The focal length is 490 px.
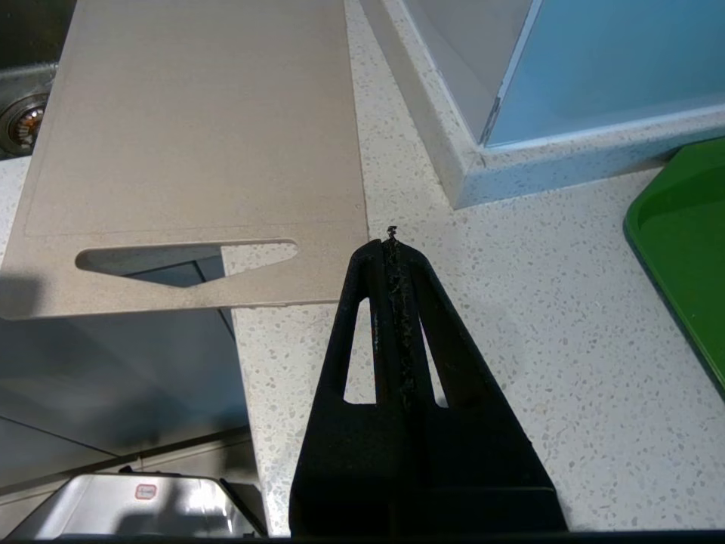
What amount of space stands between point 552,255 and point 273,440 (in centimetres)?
23.0

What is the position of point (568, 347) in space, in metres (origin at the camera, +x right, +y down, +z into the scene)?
(0.133, 0.050, 0.322)

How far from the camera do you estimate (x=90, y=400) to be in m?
0.65

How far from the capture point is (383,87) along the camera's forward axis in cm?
42.2

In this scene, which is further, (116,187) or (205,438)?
(205,438)

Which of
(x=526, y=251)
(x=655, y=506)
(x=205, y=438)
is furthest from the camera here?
(x=205, y=438)

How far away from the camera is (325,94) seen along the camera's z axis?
1.354 ft

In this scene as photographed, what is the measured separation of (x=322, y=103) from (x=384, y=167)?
0.270ft

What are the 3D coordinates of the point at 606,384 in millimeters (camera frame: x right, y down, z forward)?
(152, 71, 310)

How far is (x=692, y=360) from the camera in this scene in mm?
321

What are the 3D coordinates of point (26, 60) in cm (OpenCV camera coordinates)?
(-49.7, -31.2, 69.4)

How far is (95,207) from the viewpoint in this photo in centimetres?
34.9

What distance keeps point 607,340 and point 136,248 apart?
0.33m

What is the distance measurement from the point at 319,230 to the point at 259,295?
2.57 inches

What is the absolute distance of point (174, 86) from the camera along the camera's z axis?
0.41 meters

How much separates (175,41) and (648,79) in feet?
1.25

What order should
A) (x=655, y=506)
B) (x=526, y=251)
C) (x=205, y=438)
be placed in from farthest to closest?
(x=205, y=438)
(x=526, y=251)
(x=655, y=506)

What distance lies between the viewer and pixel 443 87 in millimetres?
358

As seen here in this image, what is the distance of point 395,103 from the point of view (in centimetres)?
41.4

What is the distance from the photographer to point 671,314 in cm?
33.7

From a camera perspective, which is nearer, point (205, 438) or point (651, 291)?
point (651, 291)

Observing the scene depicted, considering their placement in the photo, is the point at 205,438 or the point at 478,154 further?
the point at 205,438

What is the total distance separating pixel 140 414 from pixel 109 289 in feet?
1.78
